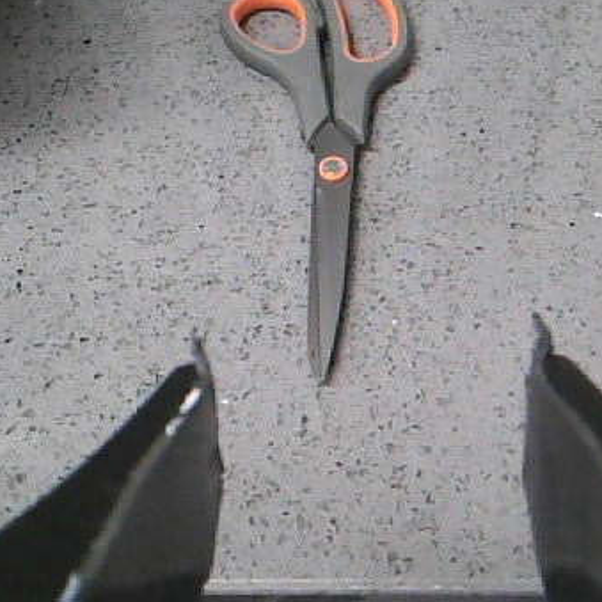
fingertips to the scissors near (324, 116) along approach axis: 8.6 inches
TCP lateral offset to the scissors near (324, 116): 0.6 inches left
